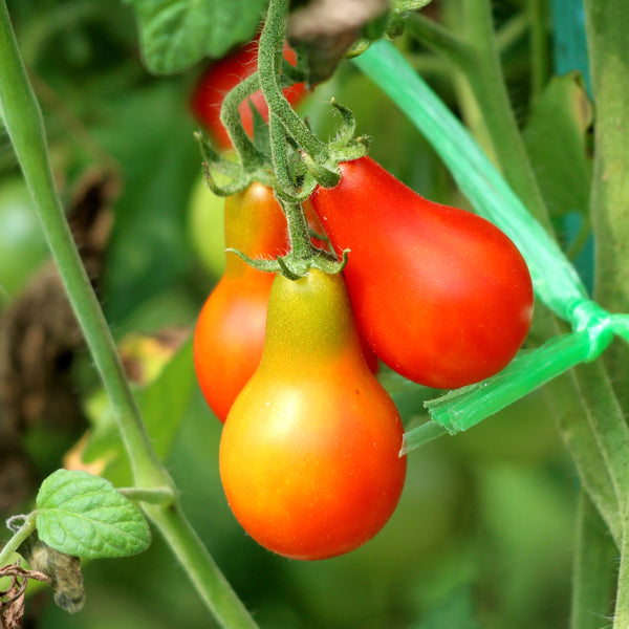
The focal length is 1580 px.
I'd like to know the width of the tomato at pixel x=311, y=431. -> My estimate is 2.9 cm.
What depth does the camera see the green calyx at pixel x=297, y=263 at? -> 26.1 cm.
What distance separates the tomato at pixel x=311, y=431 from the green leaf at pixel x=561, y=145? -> I'd say 12.5 cm.
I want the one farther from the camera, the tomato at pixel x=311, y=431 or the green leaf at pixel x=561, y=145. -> Looks like the green leaf.
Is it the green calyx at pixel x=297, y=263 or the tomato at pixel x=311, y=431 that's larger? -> That would be the tomato.
